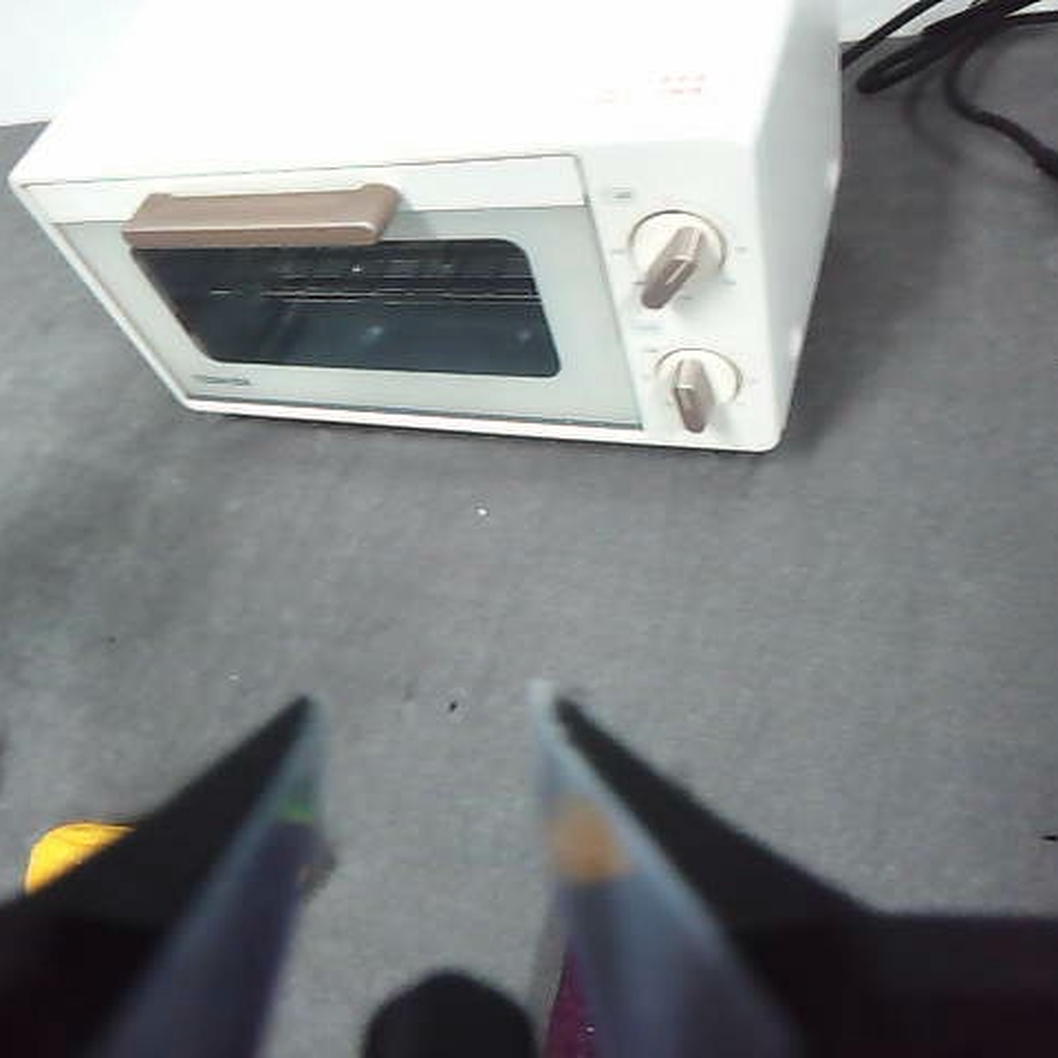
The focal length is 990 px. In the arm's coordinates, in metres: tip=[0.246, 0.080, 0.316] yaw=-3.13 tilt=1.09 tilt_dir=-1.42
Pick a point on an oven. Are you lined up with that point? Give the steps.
Oven: at (441, 245)
Going straight down, the gripper lands: below the image
Error right in the image ≈ -0.032 m
Error up in the image ≈ 0.309 m
Image right, in the arm's axes = (cos(yaw), sin(yaw)) = (cos(-3.13), sin(-3.13)) = (-1.000, -0.012)
Image up, in the arm's axes = (-sin(yaw), cos(yaw)) = (0.012, -1.000)
Move = error right * image right + error up * image up = -0.032 * (-1.000, -0.012) + 0.309 * (0.012, -1.000) = (0.036, -0.309) m
Target = tip + move = (0.246, 0.080) + (0.036, -0.309) = (0.282, -0.229) m
Length of the move = sqrt(0.036^2 + (-0.309)^2) = 0.311 m
Lined up (within 0.02 m)? 0.311 >= 0.02, so no
